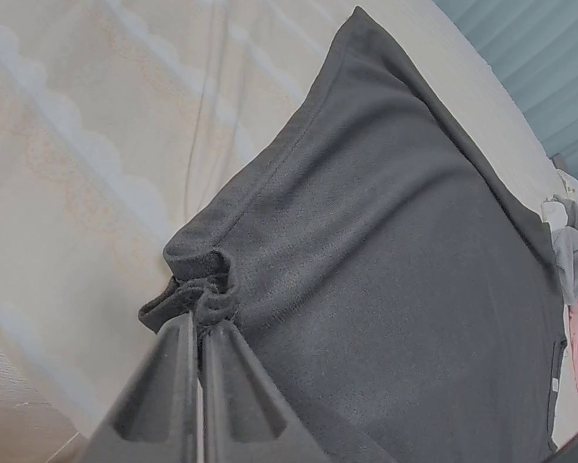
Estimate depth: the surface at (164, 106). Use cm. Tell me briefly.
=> 13.9 centimetres from the camera.
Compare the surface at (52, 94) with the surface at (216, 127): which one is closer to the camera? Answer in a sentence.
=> The surface at (52, 94) is in front.
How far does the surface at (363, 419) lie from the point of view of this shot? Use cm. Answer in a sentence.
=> I'd estimate 15.2 centimetres.
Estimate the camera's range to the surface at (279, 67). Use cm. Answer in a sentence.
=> It's about 20.6 centimetres away.
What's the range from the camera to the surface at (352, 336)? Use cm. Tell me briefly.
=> Roughly 16.2 centimetres.
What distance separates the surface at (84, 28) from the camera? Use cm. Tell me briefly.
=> 11.7 centimetres, roughly.
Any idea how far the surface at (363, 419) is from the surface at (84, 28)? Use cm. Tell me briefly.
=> roughly 25.8 centimetres
